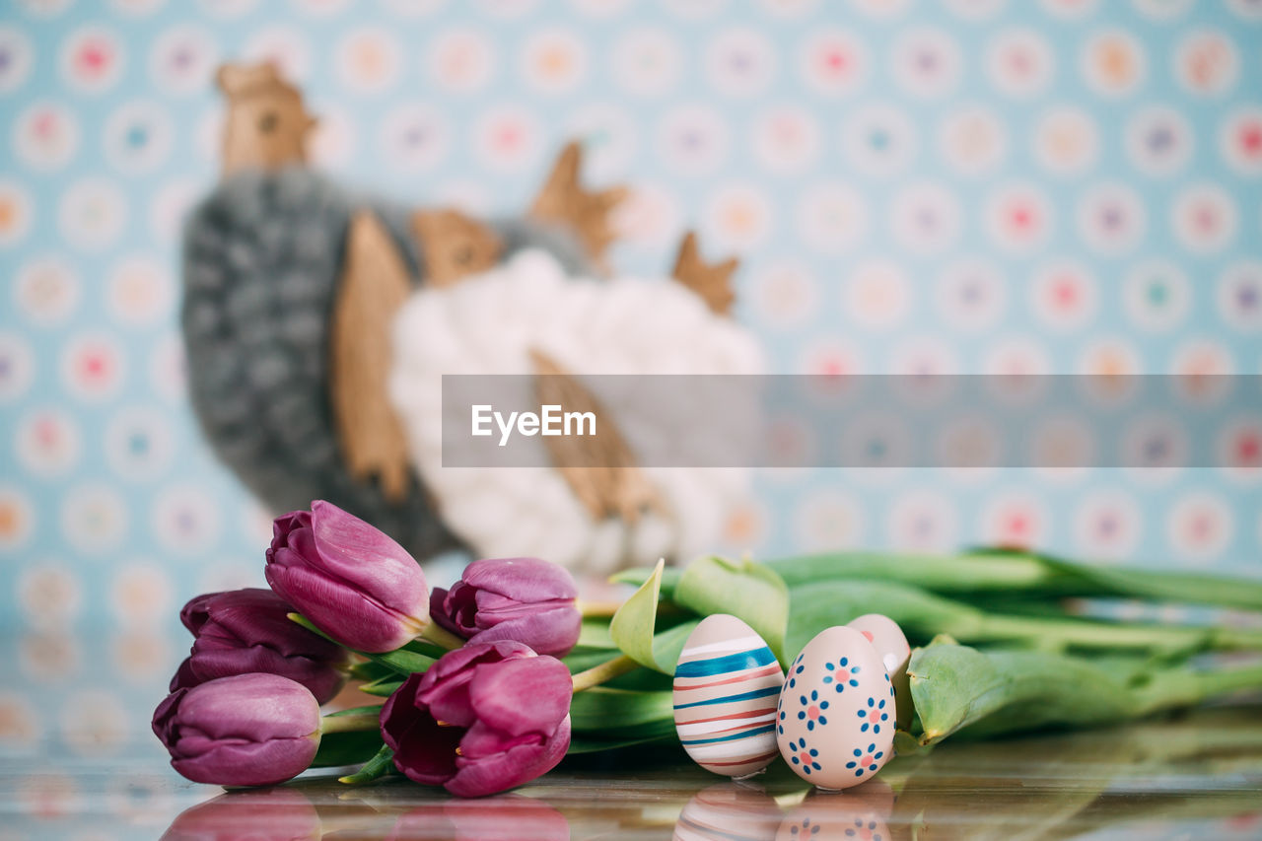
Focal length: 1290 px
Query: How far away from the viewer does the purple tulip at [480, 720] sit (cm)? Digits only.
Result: 31.1
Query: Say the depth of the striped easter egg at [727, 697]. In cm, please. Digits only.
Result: 34.5
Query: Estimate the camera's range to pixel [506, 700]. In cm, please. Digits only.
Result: 30.9
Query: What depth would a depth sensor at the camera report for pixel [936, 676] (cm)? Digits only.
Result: 33.6
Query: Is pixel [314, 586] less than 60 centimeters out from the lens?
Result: Yep.
